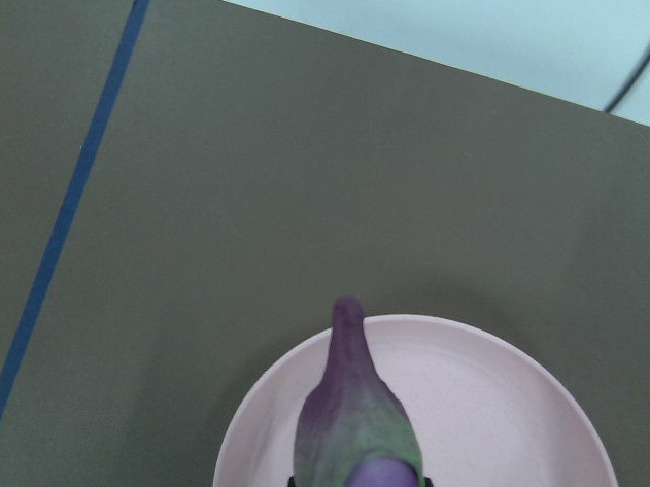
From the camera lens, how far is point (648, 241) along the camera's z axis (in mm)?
254

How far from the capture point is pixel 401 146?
0.273 metres

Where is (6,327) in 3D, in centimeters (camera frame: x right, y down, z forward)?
(-20.0, 5.3, 30.0)

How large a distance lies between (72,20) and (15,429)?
0.260m

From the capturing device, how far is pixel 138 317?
0.947ft

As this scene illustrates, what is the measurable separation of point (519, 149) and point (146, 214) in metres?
0.220

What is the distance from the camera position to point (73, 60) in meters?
0.301

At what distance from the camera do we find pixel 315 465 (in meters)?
0.137

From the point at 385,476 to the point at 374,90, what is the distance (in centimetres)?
21.3

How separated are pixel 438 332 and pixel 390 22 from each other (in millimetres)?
244

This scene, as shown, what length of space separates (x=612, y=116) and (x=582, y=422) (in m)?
0.161

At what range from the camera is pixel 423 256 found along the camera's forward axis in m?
0.268

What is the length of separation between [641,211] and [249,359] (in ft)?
0.758

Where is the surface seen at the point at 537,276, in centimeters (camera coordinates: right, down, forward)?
(11.6, 1.8, 26.0)

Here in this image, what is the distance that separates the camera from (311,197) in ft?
0.913

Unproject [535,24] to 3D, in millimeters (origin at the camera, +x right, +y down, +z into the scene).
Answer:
(153, -160, 347)

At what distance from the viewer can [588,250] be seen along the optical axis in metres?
0.258

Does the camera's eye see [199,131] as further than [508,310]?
Yes

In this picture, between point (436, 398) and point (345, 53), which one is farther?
point (345, 53)

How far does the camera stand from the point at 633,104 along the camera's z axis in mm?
336
